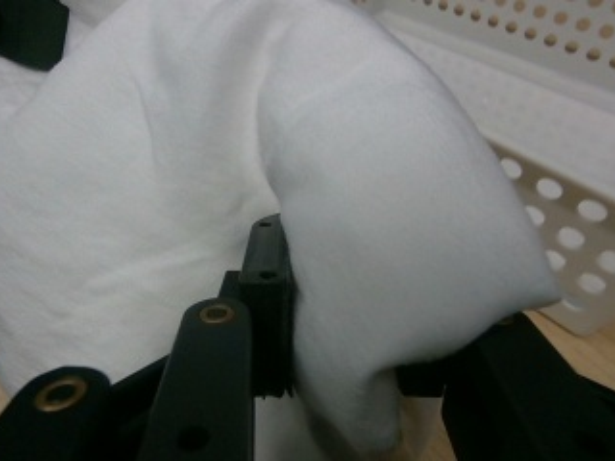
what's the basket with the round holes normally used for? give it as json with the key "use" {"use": "holding and carrying things"}
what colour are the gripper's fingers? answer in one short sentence the gripper's fingers are black.
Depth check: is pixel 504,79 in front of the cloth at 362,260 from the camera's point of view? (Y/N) N.
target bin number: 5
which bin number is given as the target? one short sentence the target is bin number 5.
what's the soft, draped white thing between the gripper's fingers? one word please cloth
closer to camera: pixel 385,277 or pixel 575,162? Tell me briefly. Looking at pixel 385,277 and pixel 575,162, the camera sits closer to pixel 385,277.
